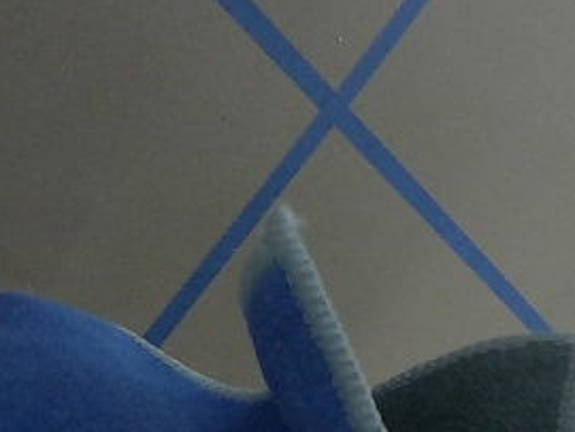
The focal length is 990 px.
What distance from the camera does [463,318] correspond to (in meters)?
0.504

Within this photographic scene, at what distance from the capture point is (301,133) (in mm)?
410

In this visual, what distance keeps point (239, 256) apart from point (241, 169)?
0.123ft

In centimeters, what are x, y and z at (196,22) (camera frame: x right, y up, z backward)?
(-3.2, 7.0, -36.8)

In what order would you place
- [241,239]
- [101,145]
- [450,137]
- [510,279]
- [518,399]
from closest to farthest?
[518,399]
[101,145]
[241,239]
[450,137]
[510,279]

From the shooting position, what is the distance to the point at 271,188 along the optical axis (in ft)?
1.345

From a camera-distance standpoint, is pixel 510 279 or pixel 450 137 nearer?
pixel 450 137

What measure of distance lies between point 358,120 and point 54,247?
13.6 centimetres

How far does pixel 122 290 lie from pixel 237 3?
117mm

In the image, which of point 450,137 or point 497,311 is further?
point 497,311

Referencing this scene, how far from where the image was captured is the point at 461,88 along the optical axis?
0.450 meters

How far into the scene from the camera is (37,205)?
1.175 ft

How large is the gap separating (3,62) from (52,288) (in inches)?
3.30

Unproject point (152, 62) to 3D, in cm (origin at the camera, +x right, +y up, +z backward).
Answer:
(-4.7, 5.5, -36.4)

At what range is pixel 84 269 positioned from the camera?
0.376 m

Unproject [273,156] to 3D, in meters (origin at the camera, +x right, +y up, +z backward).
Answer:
(-0.005, 0.024, -0.405)

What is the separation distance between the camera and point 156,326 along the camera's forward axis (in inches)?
15.77

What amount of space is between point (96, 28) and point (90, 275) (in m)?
0.091

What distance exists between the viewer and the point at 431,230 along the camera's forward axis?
1.542ft

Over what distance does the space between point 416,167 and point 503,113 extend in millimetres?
56

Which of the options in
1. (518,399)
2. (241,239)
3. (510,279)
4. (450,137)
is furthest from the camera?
(510,279)

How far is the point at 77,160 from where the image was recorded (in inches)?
14.19

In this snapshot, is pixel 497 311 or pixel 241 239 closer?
pixel 241 239
